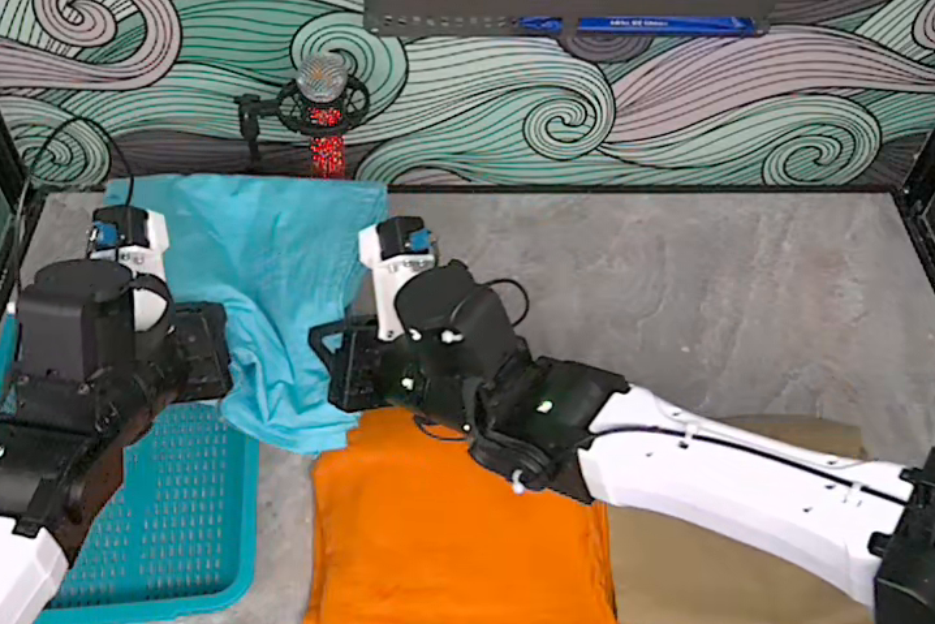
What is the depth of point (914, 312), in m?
1.12
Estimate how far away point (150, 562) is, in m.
0.92
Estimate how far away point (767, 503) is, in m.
0.51
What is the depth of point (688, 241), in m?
1.20
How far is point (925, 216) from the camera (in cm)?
127.5
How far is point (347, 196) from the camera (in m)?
0.88
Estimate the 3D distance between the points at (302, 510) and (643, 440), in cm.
48.1
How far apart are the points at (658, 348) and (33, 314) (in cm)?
73.8
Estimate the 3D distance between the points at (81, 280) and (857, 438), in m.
0.77
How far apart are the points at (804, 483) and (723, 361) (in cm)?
57.3
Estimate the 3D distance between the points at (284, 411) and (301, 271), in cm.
12.2
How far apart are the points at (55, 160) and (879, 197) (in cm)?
108.3
